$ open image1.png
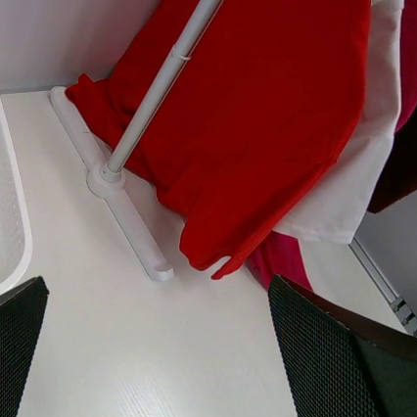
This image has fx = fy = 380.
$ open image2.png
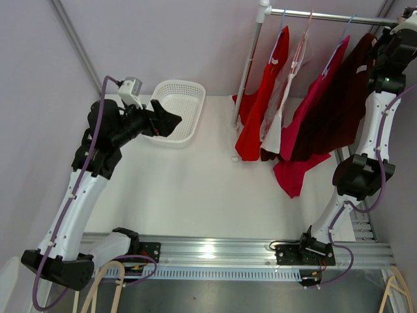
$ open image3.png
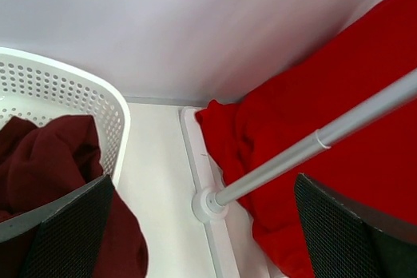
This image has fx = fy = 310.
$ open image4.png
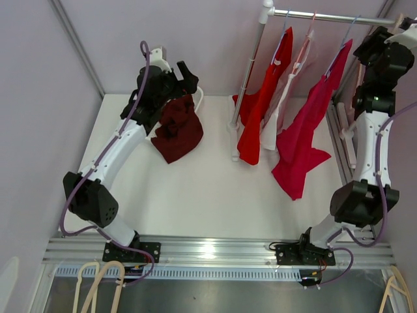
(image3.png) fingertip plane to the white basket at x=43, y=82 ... 28 cm
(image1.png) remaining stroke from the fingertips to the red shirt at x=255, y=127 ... 28 cm
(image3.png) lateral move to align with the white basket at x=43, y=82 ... Left 24 cm
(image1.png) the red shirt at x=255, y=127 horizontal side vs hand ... Right
